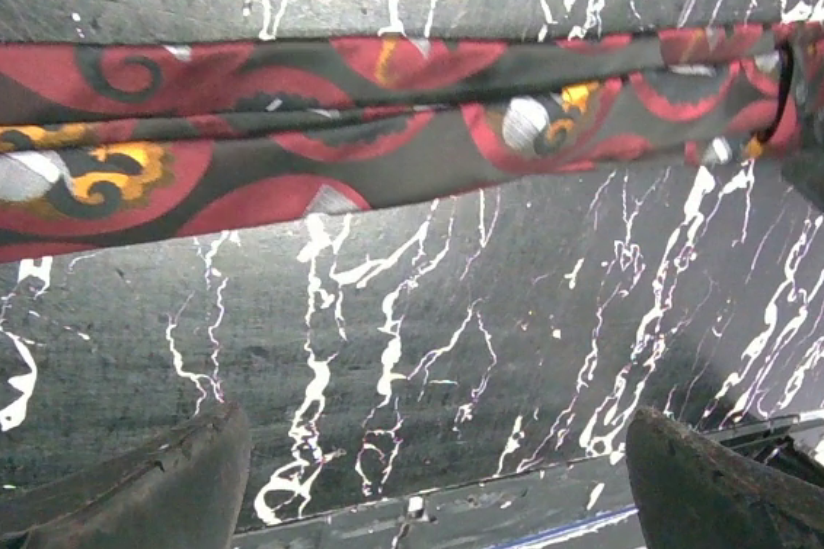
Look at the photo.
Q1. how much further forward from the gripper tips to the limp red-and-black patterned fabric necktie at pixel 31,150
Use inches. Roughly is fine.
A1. About 2 in

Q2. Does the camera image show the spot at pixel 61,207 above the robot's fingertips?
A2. Yes

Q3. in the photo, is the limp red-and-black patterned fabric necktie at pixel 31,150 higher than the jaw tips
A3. Yes

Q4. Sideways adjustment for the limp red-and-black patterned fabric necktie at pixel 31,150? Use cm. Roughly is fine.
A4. Left by 10 cm

